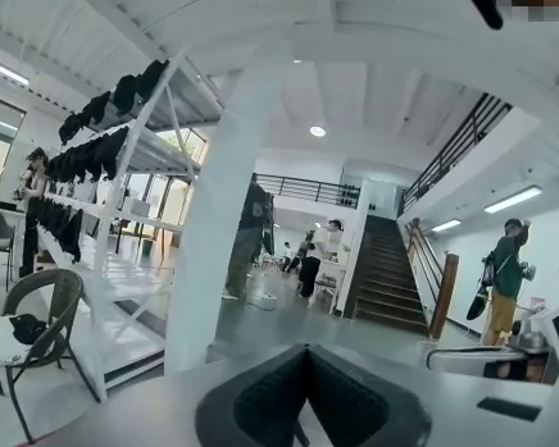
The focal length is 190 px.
viewer distance to the spot at [400, 126]: 18.4 feet
the spot at [191, 340] z-depth: 3.2 feet
sensor-to-spot at [376, 192] distance: 22.1 feet
farther one between the spot at [190, 252] and the spot at [348, 252]: the spot at [348, 252]
depth at the spot at [460, 156]: 9.1 feet
camera depth of the spot at [355, 265]: 8.3 feet
